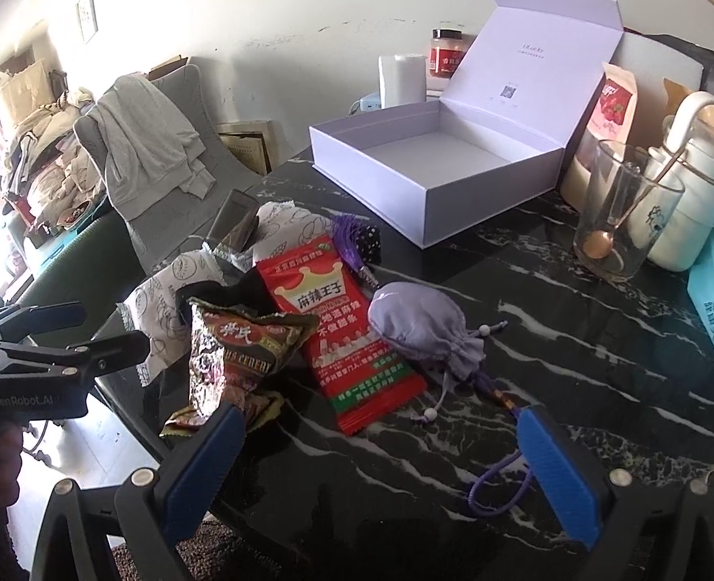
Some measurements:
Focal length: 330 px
From the camera's point of view, which is nearer: the spot at pixel (316, 274) or the lilac drawstring pouch? Write "None" for anything that's not in the picture.
=> The lilac drawstring pouch
For this image, determine the depth of the spot at pixel (505, 277). Give it in m. Round it.
=> Approx. 0.25m
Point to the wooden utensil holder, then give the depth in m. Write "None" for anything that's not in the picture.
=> None
